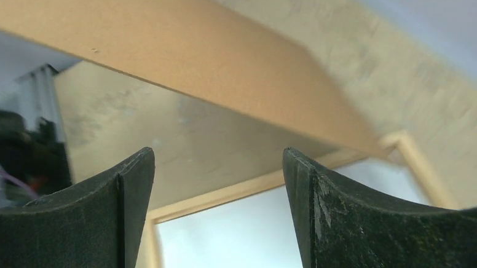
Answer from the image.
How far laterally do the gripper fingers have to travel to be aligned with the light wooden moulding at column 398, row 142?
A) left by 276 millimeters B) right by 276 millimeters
B) right by 276 millimeters
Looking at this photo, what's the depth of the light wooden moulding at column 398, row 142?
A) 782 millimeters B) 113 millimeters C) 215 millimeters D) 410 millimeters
D) 410 millimeters
